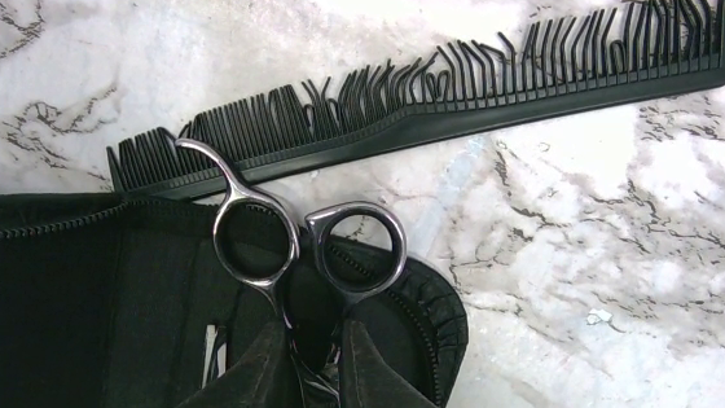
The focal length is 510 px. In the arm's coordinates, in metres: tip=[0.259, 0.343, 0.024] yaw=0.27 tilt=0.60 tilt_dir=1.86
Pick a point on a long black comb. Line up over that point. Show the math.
Long black comb: pixel (673, 48)
Where the gripper would land: (318, 327)
Offset right in the picture ~ 0.096 m
Offset up in the picture ~ 0.077 m
Picture right, in the arm's axes = (cos(yaw), sin(yaw)) = (cos(0.27), sin(0.27)) = (0.964, 0.267)
Picture up, in the arm's axes = (-sin(yaw), cos(yaw)) = (-0.267, 0.964)
Move = offset right * picture right + offset up * picture up = 0.096 * (0.964, 0.267) + 0.077 * (-0.267, 0.964) = (0.072, 0.100) m
Target = tip + move = (0.259, 0.343) + (0.072, 0.100) = (0.331, 0.443) m
Length of the move = sqrt(0.072**2 + 0.100**2) = 0.123 m
Already lined up (within 0.02 m)? 0.123 >= 0.02, so no
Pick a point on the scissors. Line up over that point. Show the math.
Scissors: pixel (319, 382)
Where the gripper would land: (318, 327)
Offset right in the picture ~ 0.000 m
Offset up in the picture ~ -0.019 m
Picture right, in the arm's axes = (cos(yaw), sin(yaw)) = (cos(0.27), sin(0.27)) = (0.964, 0.267)
Picture up, in the arm's axes = (-sin(yaw), cos(yaw)) = (-0.267, 0.964)
Move = offset right * picture right + offset up * picture up = 0.000 * (0.964, 0.267) + (-0.019) * (-0.267, 0.964) = (0.005, -0.018) m
Target = tip + move = (0.259, 0.343) + (0.005, -0.018) = (0.264, 0.325) m
Length of the move = sqrt(0.005**2 + (-0.018)**2) = 0.019 m
Already lined up (within 0.02 m)? 0.019 < 0.02, so yes
